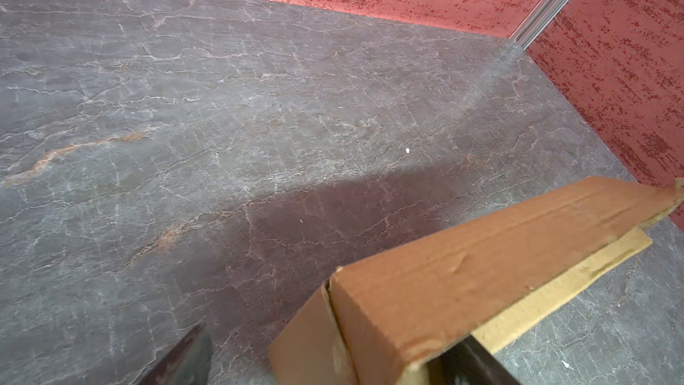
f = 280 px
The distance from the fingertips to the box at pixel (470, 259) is 59 millimetres.
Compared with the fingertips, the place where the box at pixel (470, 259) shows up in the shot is higher.
